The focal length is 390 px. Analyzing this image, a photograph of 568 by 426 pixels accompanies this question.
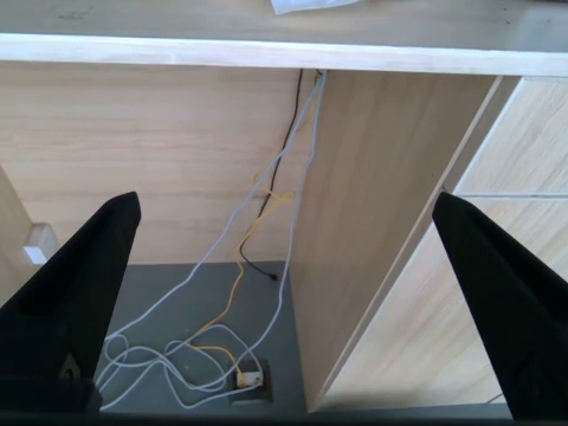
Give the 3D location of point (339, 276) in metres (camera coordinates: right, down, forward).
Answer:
(0.100, 0.115, 0.726)

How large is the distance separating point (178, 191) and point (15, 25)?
76.3 centimetres

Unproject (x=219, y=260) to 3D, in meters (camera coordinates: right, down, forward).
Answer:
(-0.195, 0.148, 1.209)

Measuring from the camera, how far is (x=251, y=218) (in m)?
1.084

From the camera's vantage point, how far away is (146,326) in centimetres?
107.2

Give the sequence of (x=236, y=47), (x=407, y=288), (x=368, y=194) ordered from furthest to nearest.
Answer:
(x=368, y=194), (x=407, y=288), (x=236, y=47)

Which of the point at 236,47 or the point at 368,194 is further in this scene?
the point at 368,194

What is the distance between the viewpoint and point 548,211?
41.7 cm

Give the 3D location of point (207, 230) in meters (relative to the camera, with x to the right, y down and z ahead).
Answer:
(-0.211, 0.049, 1.103)

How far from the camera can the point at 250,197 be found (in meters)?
1.017

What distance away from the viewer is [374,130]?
0.568 metres

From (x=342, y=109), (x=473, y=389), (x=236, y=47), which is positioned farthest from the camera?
(x=473, y=389)

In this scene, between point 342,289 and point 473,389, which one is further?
point 473,389

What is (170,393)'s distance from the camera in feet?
3.224

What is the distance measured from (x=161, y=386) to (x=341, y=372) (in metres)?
0.516

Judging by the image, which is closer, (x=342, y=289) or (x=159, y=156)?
(x=342, y=289)

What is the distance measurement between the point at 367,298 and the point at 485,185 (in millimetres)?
272

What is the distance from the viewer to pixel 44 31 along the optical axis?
236mm

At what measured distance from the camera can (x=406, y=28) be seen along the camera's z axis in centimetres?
28.5

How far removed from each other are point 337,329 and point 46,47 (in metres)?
0.640

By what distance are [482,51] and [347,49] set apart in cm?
9.1

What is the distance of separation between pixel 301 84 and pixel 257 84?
3.45 inches

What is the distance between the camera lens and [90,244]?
0.304 ft
